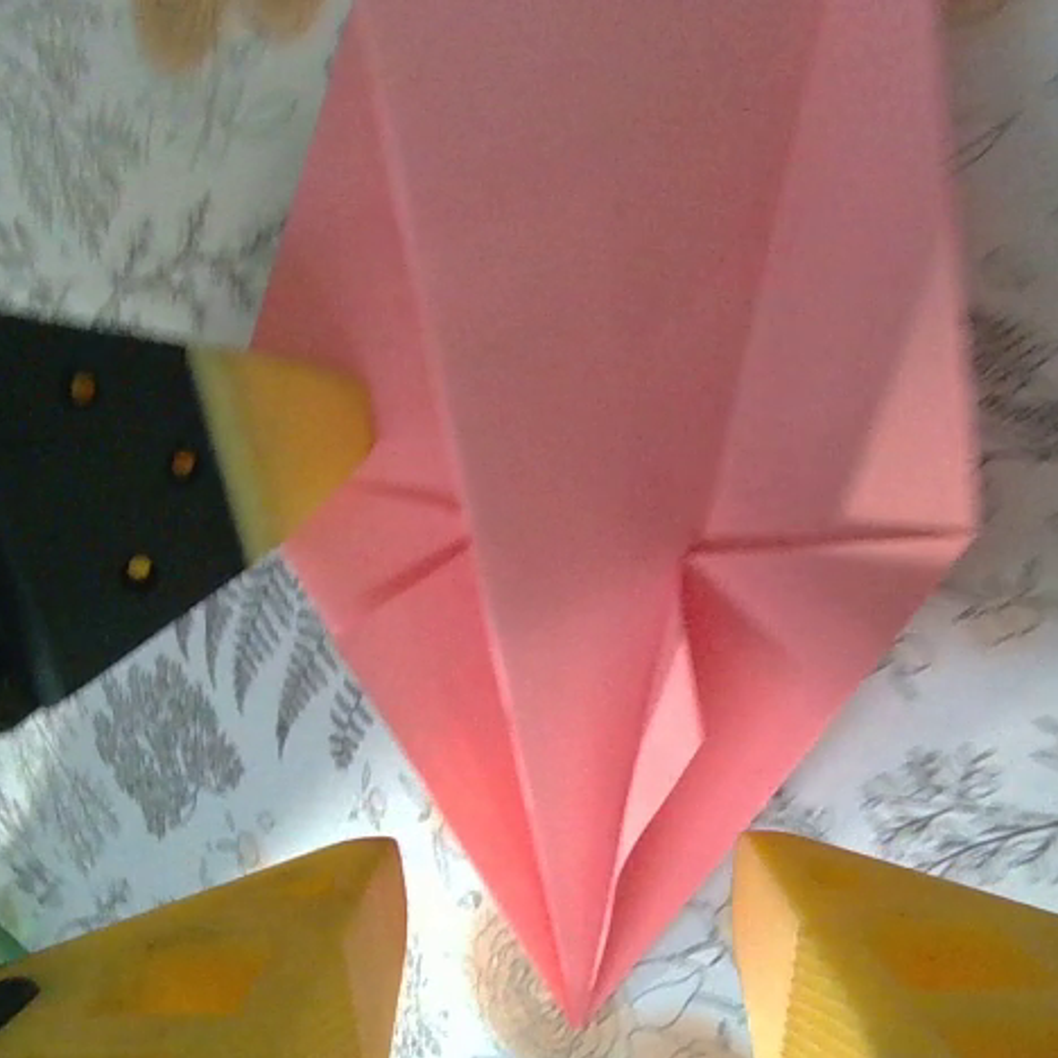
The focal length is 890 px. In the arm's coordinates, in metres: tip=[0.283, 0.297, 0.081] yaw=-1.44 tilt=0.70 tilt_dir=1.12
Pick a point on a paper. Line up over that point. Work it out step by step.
Paper: pixel (625, 254)
Spot straight below the gripper: (779, 737)
Offset right in the picture ~ -0.016 m
Offset up in the picture ~ 0.075 m
Picture right, in the arm's axes = (cos(yaw), sin(yaw)) = (cos(-1.44), sin(-1.44)) = (0.130, -0.991)
Picture up, in the arm's axes = (-sin(yaw), cos(yaw)) = (0.991, 0.130)
Move = offset right * picture right + offset up * picture up = -0.016 * (0.130, -0.991) + 0.075 * (0.991, 0.130) = (0.072, 0.026) m
Target = tip + move = (0.283, 0.297) + (0.072, 0.026) = (0.355, 0.323) m
Distance to move = sqrt(0.072**2 + 0.026**2) = 0.077 m
Lined up before the move (within 0.02 m)? 0.077 >= 0.02, so no
